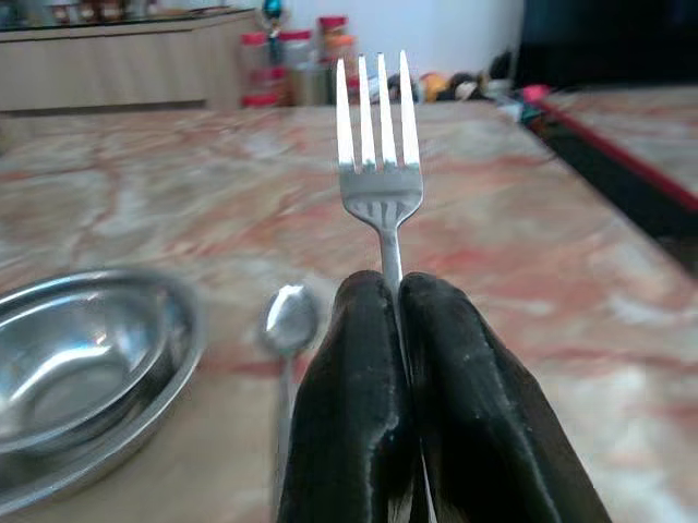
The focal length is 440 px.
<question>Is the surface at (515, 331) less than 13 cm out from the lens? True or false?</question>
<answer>False.</answer>
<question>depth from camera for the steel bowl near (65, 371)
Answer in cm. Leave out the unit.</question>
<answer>25.9</answer>
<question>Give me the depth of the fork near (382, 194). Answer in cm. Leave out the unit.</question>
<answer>12.5</answer>
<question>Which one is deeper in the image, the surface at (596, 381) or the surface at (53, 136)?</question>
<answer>surface at (53, 136)</answer>
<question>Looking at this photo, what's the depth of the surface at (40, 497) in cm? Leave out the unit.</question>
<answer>16.6</answer>
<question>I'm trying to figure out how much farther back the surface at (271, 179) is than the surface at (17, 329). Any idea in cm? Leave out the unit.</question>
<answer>30.0</answer>
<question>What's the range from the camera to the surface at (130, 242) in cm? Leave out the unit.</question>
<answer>42.5</answer>
